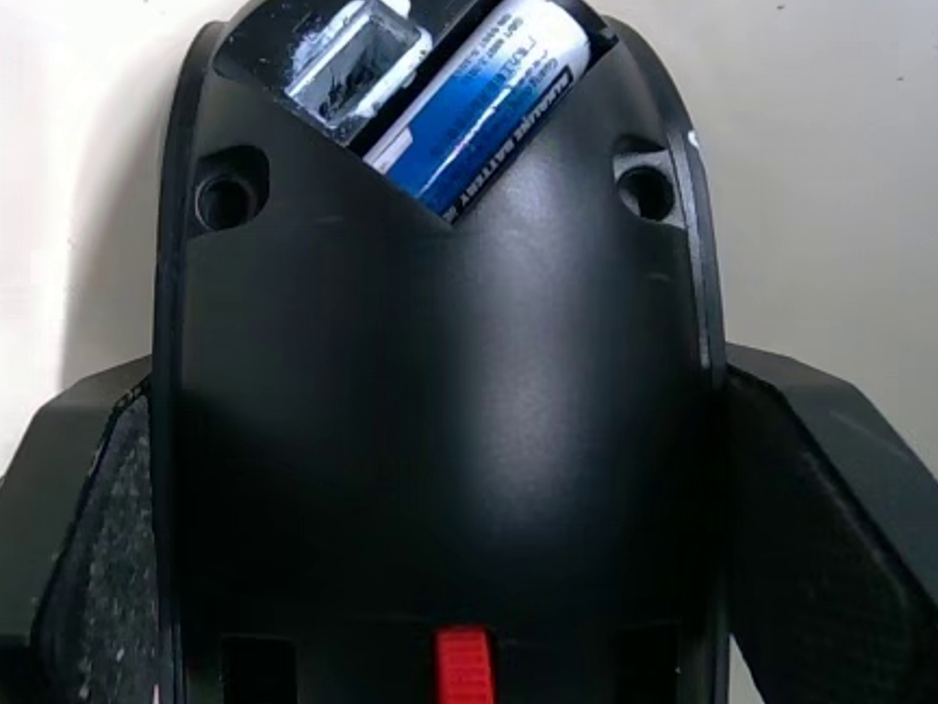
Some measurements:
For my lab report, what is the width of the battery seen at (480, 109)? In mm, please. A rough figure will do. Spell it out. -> Twelve millimetres
